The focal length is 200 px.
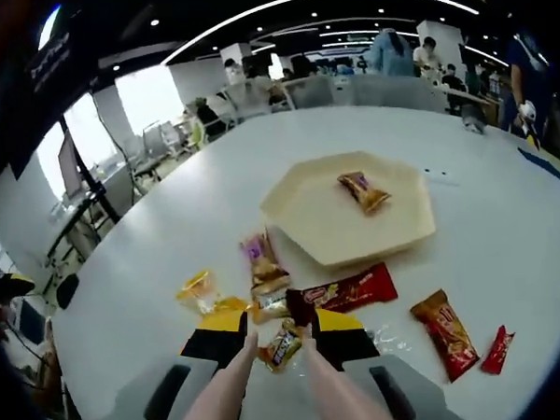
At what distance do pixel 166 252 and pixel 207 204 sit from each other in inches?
4.55

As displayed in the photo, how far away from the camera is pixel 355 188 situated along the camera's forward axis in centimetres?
23.8

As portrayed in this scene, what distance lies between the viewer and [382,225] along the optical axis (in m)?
0.202

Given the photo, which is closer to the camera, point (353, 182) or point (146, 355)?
point (146, 355)

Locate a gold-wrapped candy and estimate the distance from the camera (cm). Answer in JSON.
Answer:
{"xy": [282, 346], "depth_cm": 12.7}

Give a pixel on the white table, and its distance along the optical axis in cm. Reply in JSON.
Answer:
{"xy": [147, 231], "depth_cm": 32.8}

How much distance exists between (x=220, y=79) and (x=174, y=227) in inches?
263.36

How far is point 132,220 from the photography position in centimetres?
38.8

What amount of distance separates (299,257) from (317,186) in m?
0.125

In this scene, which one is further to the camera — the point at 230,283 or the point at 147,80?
the point at 147,80

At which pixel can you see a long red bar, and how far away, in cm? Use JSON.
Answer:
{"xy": [350, 290], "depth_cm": 14.8}

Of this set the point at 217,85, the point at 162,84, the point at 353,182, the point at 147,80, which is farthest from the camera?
the point at 217,85

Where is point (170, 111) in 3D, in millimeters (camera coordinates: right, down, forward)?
(-2884, -2640, 4165)

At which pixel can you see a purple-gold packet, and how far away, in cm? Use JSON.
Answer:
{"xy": [261, 260], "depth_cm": 19.1}

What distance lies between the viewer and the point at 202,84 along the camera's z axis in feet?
15.431

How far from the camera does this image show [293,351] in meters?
0.126

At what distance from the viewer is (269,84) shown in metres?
1.687

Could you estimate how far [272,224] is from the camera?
255mm

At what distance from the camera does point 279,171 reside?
37.1 cm

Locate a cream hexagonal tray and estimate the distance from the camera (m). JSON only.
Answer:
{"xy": [305, 207], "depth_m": 0.256}

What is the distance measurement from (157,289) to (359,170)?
1.104 feet

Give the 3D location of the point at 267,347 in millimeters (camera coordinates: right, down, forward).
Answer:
(-10, 110, 130)

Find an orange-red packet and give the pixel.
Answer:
(445, 331)
